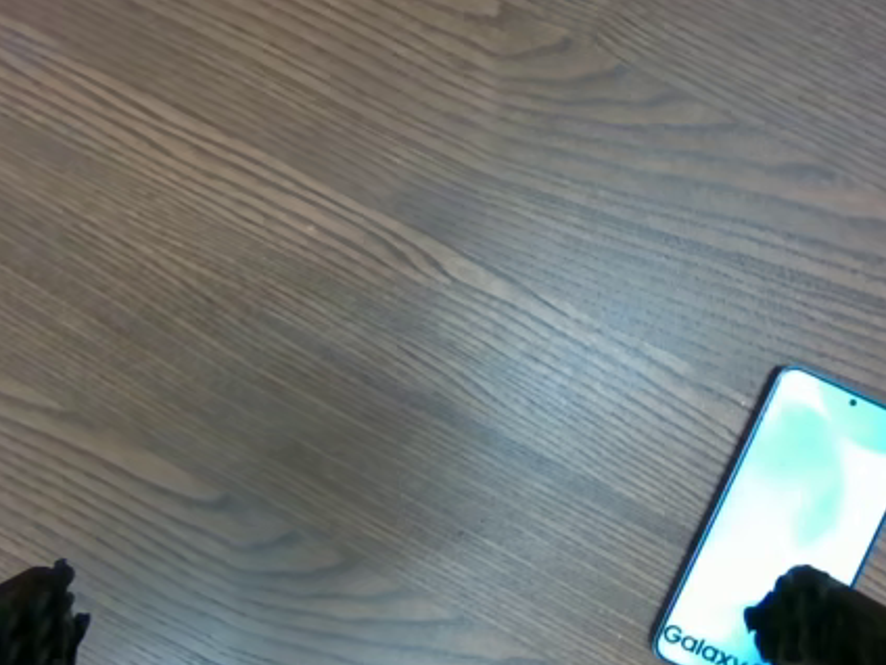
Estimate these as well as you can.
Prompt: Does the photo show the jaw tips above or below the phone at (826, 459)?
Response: below

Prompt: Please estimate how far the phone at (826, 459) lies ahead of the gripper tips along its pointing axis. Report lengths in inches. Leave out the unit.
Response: 8.1

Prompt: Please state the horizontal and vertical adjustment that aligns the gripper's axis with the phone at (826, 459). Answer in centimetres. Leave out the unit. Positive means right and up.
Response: [20.8, -11.2]

